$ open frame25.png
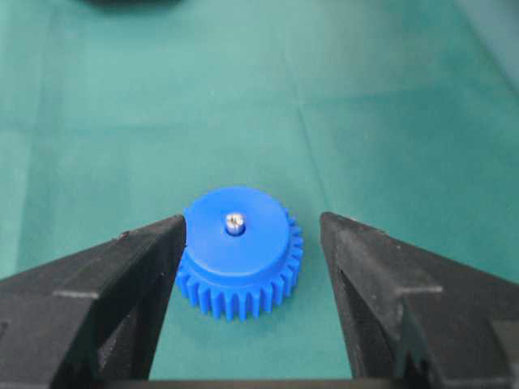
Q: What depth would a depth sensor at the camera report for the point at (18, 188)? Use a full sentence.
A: Judging by eye, the point at (18, 188) is 38.7 cm from the camera.
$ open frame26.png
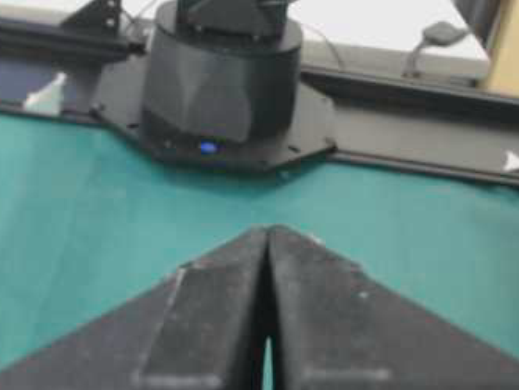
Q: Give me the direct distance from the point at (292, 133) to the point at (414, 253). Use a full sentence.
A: The direct distance between the point at (292, 133) and the point at (414, 253) works out to 16.8 cm.
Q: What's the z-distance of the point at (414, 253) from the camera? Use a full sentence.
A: From the lens, the point at (414, 253) is about 75.4 cm away.
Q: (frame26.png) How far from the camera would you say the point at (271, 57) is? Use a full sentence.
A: The point at (271, 57) has a depth from the camera of 78.5 cm.
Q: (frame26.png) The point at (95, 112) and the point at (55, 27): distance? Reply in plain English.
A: Straight-line distance, the point at (95, 112) to the point at (55, 27): 18.8 cm.
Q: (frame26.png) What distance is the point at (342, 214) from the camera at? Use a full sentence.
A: The scene depth at the point at (342, 214) is 79.0 cm.
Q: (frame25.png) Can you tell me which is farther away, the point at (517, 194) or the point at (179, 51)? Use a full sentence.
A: When the point at (517, 194) and the point at (179, 51) are compared by camera distance, the farther is the point at (179, 51).
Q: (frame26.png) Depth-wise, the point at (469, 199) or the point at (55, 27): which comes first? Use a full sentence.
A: The point at (469, 199) and the point at (55, 27) differ in depth, and the closer of them is the point at (469, 199).
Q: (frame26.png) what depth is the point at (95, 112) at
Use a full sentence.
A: The camera is separated from the point at (95, 112) by 84.4 cm.
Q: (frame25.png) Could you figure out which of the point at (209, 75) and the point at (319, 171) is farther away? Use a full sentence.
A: For the point at (209, 75) versus the point at (319, 171), the deeper object is the point at (209, 75).
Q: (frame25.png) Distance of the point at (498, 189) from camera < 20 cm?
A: No
